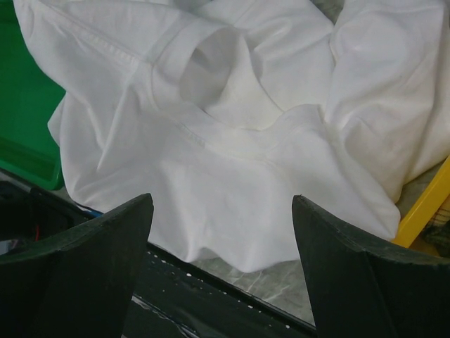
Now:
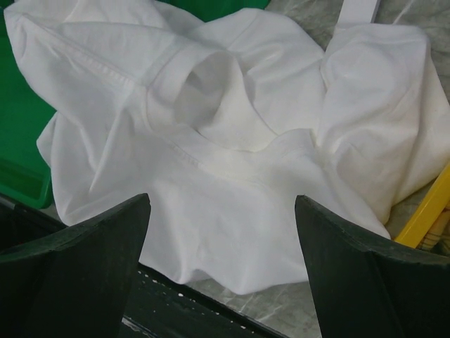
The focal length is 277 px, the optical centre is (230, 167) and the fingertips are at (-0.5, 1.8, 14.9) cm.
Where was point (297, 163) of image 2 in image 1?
[304, 140]
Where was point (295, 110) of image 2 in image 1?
[303, 86]
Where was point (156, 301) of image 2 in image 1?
[165, 280]
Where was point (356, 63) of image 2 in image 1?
[366, 34]
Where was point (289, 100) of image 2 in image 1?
[297, 76]
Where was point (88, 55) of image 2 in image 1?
[94, 34]
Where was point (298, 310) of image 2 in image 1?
[305, 290]
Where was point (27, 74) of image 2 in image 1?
[36, 54]
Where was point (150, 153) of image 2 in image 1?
[156, 132]
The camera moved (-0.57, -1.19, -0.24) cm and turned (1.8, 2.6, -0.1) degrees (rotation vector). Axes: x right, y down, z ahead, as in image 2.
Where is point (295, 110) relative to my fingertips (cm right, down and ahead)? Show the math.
Same point in image 1: (303, 86)
Lens distortion: small
With the camera's turn undone = (303, 86) rotated by (-1.8, -2.6, 0.1) degrees = (289, 96)
Shift in y = 96 - 110 = -14 px
Pixels from centre = 96 - 167 = -71 px
Depth = (focal length × move down - pixels from centre × move ahead) / shift = (277 × (-1.19) - (-71) × (-0.24)) / (-14) = (-329.63 - 17.04) / (-14) = -346.67 / (-14) = 24.8 cm
Right of the camera = (x - centre x) × depth / focal length = (295 - 230) × 24.8 / 277 = 5.8 cm
Down from the camera = (y - centre y) × depth / focal length = (110 - 167) × 24.8 / 277 = -5.1 cm
From the fingertips = (right, down, depth) - fingertips = (5.8, -5.1, 24.8) - (-0.5, 1.8, 14.9) = (6.3, -6.9, 9.9) cm
Would closing now pinch that exact spot? no
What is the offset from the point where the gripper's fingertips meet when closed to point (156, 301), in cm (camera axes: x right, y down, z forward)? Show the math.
Same point in image 1: (165, 280)
Lens distortion: small
With the camera's turn undone = (165, 280) rotated by (-1.8, -2.6, 0.1) degrees = (150, 292)
Shift in y = 292 - 301 = -9 px, too small to triangulate
Depth ≈ 33.1 cm
Right of the camera = (x - centre x) × depth / focal length = (156 - 230) × 33.1 / 277 = -8.8 cm
Down from the camera = (y - centre y) × depth / focal length = (301 - 167) × 33.1 / 277 = 16.0 cm
From the fingertips = (right, down, depth) - fingertips = (-8.8, 16.0, 33.1) - (-0.5, 1.8, 14.9) = (-8.3, 14.2, 18.2) cm
Would closing now pinch that exact spot? no
